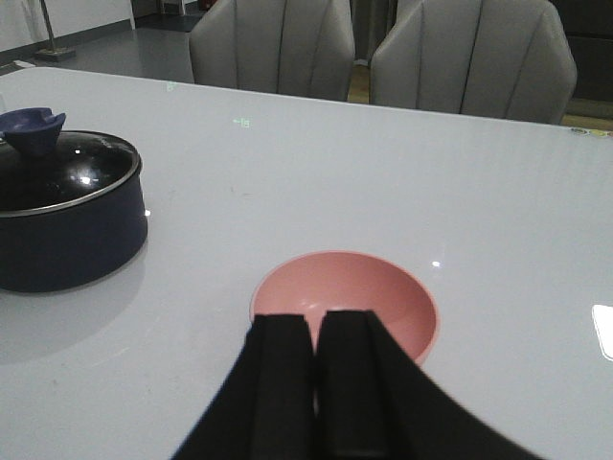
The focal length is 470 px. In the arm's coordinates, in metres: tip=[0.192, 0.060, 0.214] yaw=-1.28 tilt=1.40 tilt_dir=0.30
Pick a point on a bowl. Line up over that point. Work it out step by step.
Bowl: pixel (313, 283)
Where the gripper would land: (315, 348)
Gap right in the picture ≈ -0.001 m
Gap up in the picture ≈ 0.231 m
Picture right, in the arm's axes = (cos(yaw), sin(yaw)) = (cos(-1.28), sin(-1.28)) = (0.287, -0.958)
Picture up, in the arm's axes = (-sin(yaw), cos(yaw)) = (0.958, 0.287)
Move = gap right · picture right + gap up · picture up = -0.001 · (0.287, -0.958) + 0.231 · (0.958, 0.287) = (0.221, 0.067) m
New position = tip + move = (0.192, 0.060) + (0.221, 0.067) = (0.413, 0.127) m
Distance to move = √(0.221² + 0.067²) = 0.231 m
Lined up before moving (within 0.02 m)? 0.231 ≥ 0.02, so no
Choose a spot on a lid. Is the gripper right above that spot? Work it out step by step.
Lid: pixel (88, 165)
Where the gripper would land: (315, 348)
Gap right in the picture ≈ -0.207 m
Gap up in the picture ≈ 0.320 m
Picture right, in the arm's axes = (cos(yaw), sin(yaw)) = (cos(-1.28), sin(-1.28)) = (0.287, -0.958)
Picture up, in the arm's axes = (-sin(yaw), cos(yaw)) = (0.958, 0.287)
Move = gap right · picture right + gap up · picture up = -0.207 · (0.287, -0.958) + 0.320 · (0.958, 0.287) = (0.247, 0.290) m
New position = tip + move = (0.192, 0.060) + (0.247, 0.290) = (0.439, 0.350) m
Distance to move = √(0.247² + 0.290²) = 0.381 m
Lined up (within 0.02 m)? 0.381 ≥ 0.02, so no
